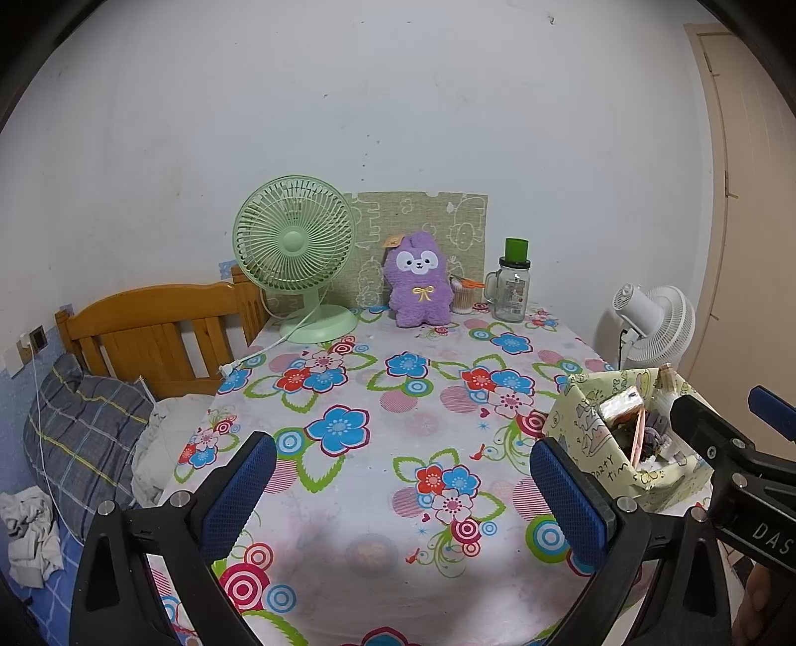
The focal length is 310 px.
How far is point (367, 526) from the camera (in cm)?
25.5
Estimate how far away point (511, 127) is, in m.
0.580
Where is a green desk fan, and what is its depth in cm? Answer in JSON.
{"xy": [294, 227], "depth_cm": 45.3}
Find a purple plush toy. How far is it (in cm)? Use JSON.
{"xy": [416, 268], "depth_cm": 63.7}
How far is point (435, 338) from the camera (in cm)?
60.5
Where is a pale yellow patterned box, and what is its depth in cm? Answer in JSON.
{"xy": [573, 422], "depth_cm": 26.7}
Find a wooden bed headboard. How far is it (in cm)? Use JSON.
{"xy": [145, 330], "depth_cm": 67.0}
